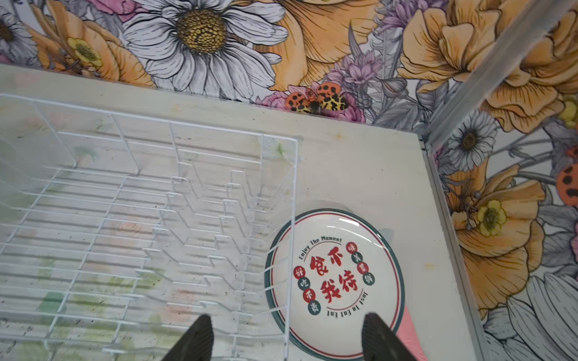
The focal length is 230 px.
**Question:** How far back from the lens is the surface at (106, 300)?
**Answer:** 31.7 cm.

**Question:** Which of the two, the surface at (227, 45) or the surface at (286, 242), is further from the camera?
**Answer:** The surface at (227, 45).

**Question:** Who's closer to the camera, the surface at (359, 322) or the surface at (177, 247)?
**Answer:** The surface at (359, 322).

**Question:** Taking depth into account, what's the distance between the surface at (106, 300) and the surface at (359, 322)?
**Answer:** 35.5 cm.

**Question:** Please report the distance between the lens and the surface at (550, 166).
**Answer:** 35.3 cm.

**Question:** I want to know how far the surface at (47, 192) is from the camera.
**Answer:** 38.9 cm.

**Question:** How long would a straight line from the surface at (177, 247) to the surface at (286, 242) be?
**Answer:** 17.6 cm.

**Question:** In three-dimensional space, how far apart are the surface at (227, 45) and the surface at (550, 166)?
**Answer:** 58.8 cm.

